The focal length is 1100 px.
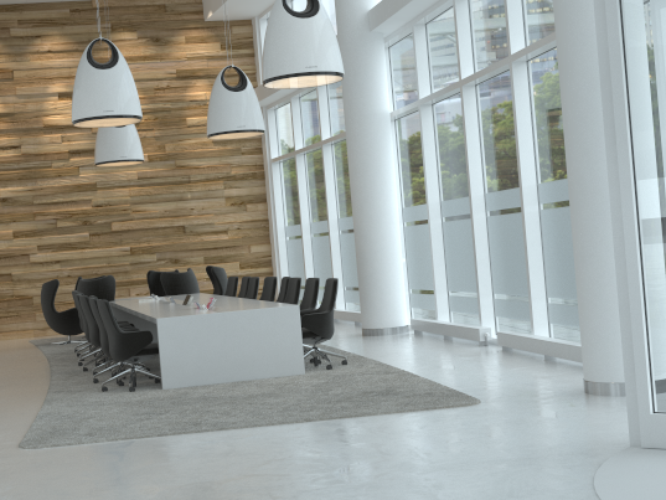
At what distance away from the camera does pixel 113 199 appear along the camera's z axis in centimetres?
2208

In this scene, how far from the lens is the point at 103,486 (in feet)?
21.4

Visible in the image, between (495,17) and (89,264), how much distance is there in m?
11.8

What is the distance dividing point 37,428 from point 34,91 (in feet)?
45.9

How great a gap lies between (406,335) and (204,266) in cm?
806

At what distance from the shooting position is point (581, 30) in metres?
8.59

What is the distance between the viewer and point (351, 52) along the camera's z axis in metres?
15.7

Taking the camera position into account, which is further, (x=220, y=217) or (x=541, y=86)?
(x=220, y=217)

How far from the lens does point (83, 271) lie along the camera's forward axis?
2189cm

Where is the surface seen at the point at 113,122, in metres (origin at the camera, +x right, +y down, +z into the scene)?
(-2.73, -1.59, 13.53)

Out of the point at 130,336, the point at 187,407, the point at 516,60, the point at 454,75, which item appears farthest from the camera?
the point at 454,75

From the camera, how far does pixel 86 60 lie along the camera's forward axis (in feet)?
43.6

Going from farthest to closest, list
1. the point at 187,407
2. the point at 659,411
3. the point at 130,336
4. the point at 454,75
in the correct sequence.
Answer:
1. the point at 454,75
2. the point at 130,336
3. the point at 187,407
4. the point at 659,411

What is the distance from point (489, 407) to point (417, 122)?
308 inches

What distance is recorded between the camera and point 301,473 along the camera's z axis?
6.51 m

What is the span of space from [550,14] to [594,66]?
2.95 meters

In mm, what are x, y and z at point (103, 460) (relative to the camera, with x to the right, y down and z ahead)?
(-1561, 1436, 7377)

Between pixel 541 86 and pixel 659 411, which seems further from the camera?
pixel 541 86

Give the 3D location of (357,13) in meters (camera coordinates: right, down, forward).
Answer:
(0.34, -3.34, 15.64)

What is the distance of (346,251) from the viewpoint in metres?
19.3

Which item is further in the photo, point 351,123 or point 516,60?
point 351,123

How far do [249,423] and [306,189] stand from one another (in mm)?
12969

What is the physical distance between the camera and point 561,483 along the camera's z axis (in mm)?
5806
